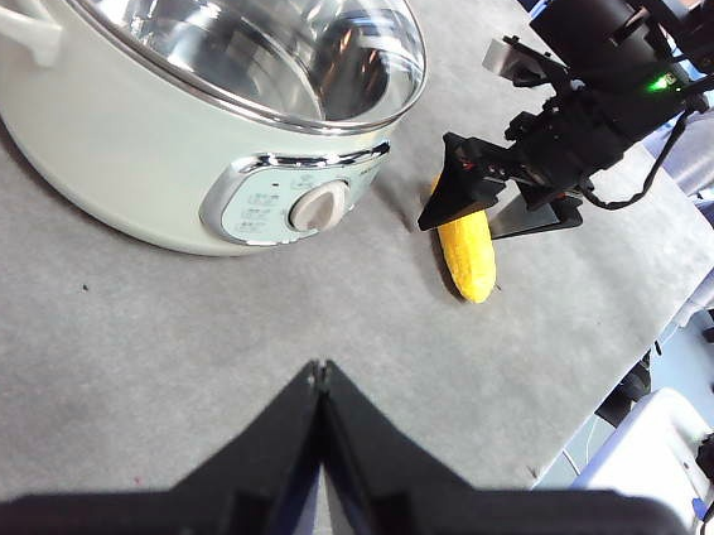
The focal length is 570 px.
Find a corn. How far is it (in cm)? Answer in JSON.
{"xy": [464, 251], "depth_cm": 47.0}
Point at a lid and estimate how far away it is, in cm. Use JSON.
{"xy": [261, 37], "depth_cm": 44.4}
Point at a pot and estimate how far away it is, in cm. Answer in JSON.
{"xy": [122, 138], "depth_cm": 28.2}
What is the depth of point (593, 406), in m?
0.485
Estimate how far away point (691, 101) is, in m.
0.344
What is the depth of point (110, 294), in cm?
33.4
